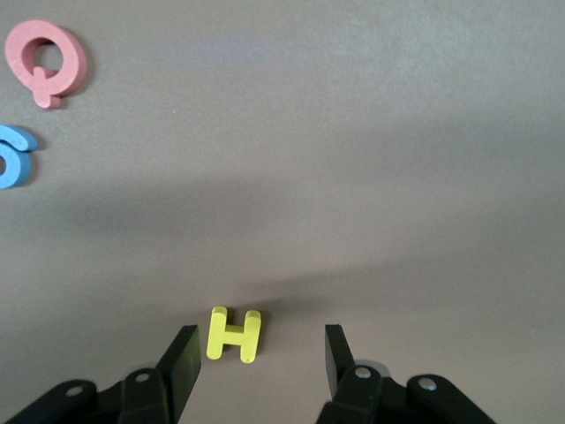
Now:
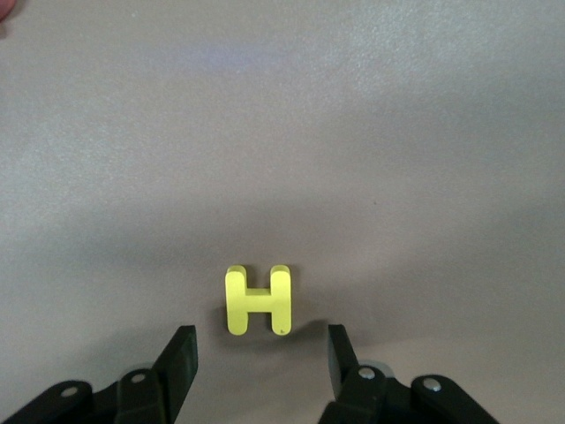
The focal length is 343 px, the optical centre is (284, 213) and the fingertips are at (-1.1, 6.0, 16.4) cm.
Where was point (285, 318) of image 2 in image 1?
[252, 350]
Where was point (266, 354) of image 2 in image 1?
[233, 379]
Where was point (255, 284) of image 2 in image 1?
[232, 321]
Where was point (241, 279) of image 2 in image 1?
[223, 319]
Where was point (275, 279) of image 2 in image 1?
[249, 322]
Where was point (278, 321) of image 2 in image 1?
[246, 352]
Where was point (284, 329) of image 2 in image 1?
[250, 358]
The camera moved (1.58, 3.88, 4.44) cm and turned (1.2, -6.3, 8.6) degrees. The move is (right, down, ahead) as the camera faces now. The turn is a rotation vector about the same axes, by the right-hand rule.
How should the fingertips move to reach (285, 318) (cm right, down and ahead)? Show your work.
In image 1: (252, 350)
Lens distortion: small
Corrected for the turn = (252, 350) rotated by (-1.2, 6.3, -8.6) degrees = (311, 359)
Disparity in y = 359 − 318 = 41 px
Pixels from centre = 359 − 213 = 146 px
Depth = (focal length × move down − pixels from centre × move ahead) / disparity = (343 × 3.88 − 146 × 4.44) / 41 = (1330.84 − 648.24) / 41 = 682.6 / 41 = 16.6 cm
Right of the camera = (x − centre x) × depth / focal length = (285 − 284) × 16.6 / 343 = 0.0 cm
Down from the camera = (y − centre y) × depth / focal length = (318 − 213) × 16.6 / 343 = 5.1 cm
From the fingertips = (right, down, depth) − fingertips = (0.0, 5.1, 16.6) − (-1.1, 6.0, 16.4) = (1.1, -0.9, 0.2) cm
Between the fingers? yes
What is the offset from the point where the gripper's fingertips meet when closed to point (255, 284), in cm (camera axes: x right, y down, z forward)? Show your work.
In image 1: (232, 321)
Lens distortion: small
Corrected for the turn = (232, 321) rotated by (-1.2, 6.3, -8.6) degrees = (287, 332)
Disparity in y = 332 − 284 = 48 px
Pixels from centre = 332 − 213 = 119 px
Depth = (focal length × move down − pixels from centre × move ahead) / disparity = (343 × 3.88 − 119 × 4.44) / 48 = (1330.84 − 528.36) / 48 = 802.48 / 48 = 16.7 cm
Right of the camera = (x − centre x) × depth / focal length = (255 − 284) × 16.7 / 343 = -1.4 cm
Down from the camera = (y − centre y) × depth / focal length = (284 − 213) × 16.7 / 343 = 3.5 cm
From the fingertips = (right, down, depth) − fingertips = (-1.4, 3.5, 16.7) − (-1.1, 6.0, 16.4) = (-0.3, -2.5, 0.3) cm
Between the fingers? no
